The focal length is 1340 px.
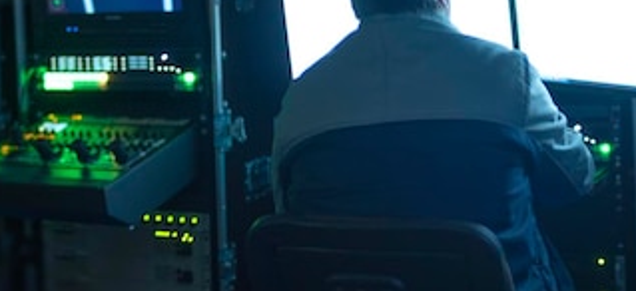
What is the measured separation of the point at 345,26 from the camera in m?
2.43

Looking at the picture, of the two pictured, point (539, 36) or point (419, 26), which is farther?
point (539, 36)

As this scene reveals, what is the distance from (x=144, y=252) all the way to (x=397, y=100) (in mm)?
809

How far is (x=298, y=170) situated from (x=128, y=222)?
1.42 ft

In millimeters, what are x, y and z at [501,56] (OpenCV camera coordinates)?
(238, -115, 1742)

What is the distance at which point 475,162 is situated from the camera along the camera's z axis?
1.67 m

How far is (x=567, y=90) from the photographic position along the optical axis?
7.73 ft

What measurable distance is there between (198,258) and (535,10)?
72cm

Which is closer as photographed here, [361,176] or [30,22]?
[361,176]

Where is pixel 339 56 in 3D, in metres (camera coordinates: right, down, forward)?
(0.03, -0.12, 1.81)

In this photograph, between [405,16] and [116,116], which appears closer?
[405,16]

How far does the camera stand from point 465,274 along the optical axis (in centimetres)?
159

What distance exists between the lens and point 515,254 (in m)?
1.73

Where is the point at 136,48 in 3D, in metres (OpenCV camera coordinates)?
(-0.31, -0.17, 2.32)

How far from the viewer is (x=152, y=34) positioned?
231cm

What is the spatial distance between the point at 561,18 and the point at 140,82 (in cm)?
73

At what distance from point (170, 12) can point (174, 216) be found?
36cm

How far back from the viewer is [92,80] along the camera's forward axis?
2.33 m

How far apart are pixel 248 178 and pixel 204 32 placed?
0.29 m

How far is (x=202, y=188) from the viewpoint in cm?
232

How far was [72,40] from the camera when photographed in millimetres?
2350
